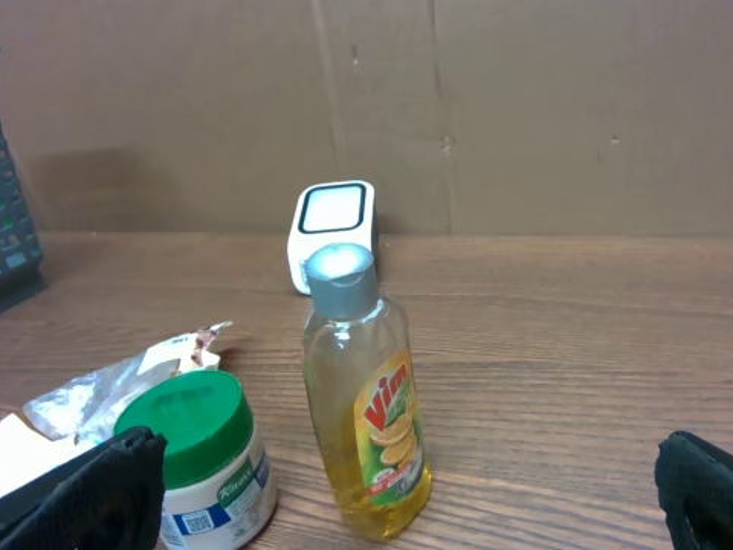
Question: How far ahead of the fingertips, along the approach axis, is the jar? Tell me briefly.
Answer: 5.3 in.

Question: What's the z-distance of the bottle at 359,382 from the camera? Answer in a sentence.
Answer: That's 8.9 in.

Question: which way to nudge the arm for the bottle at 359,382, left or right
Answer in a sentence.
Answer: I'd say left.

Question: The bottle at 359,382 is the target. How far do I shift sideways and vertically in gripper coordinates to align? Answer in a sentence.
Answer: It's 1.1 in to the left and 2.7 in down in the gripper's frame.

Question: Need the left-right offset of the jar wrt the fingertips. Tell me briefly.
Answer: About 4.8 in to the left.

